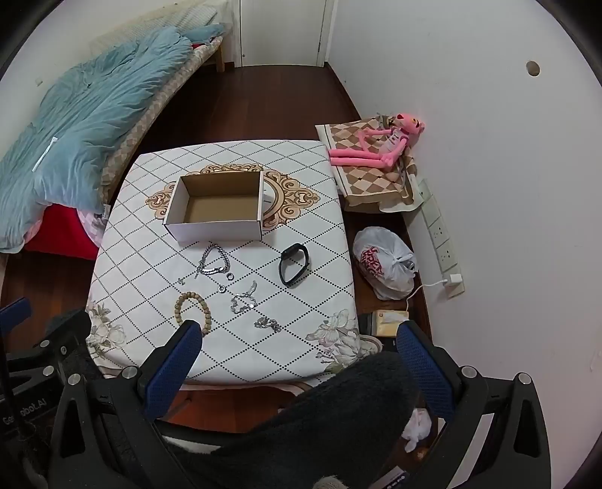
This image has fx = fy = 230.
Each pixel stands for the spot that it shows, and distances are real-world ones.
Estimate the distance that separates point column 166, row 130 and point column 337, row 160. 122.5 cm
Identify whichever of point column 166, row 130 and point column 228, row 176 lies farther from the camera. Point column 166, row 130
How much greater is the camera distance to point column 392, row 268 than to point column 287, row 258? 31.8 cm
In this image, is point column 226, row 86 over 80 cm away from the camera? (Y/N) Y
